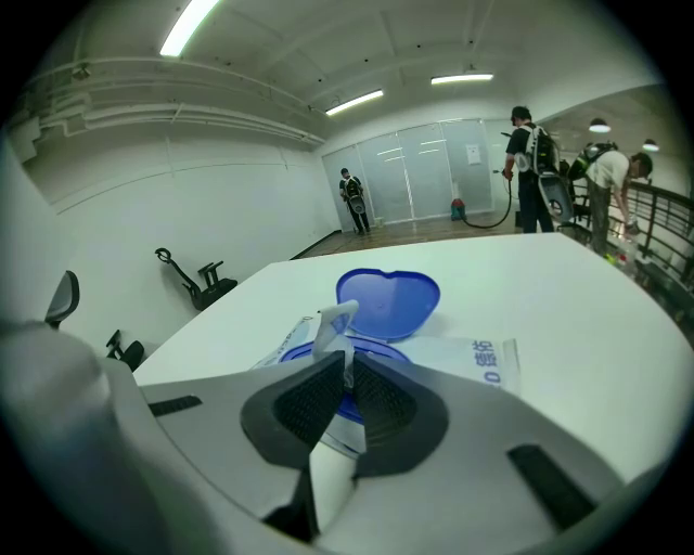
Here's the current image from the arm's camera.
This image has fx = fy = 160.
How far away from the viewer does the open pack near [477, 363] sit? 0.09 meters.
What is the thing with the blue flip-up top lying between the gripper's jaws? It looks like a pack of wet wipes with its lid open.
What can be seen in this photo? There is a white table with a blue-lidded pack on it, a grey gripper, three people, an office chair, ceiling lights, a railing and glass panels.
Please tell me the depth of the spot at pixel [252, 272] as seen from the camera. 2.47 meters.
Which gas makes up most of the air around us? Nitrogen
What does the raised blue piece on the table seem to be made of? Plastic
